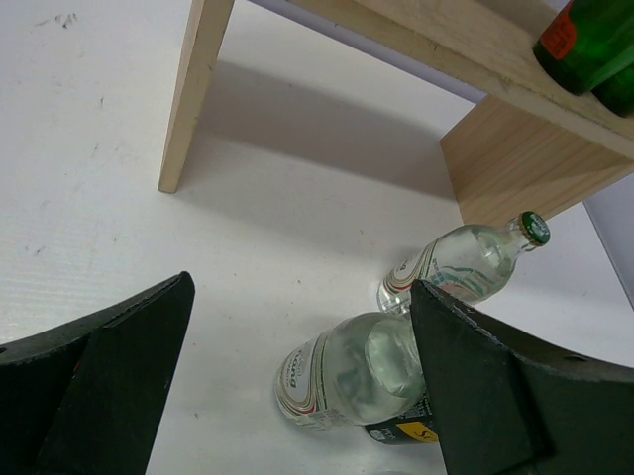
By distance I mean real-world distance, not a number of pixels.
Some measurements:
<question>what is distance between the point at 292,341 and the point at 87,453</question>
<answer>about 0.255 m</answer>
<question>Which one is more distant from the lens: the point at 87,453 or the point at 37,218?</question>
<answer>the point at 37,218</answer>
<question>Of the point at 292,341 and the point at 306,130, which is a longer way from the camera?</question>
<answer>the point at 306,130</answer>
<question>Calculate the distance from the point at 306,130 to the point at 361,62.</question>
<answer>about 0.207 m</answer>
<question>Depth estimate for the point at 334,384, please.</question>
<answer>about 0.226 m</answer>
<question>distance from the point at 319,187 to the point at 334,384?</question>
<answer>about 0.251 m</answer>
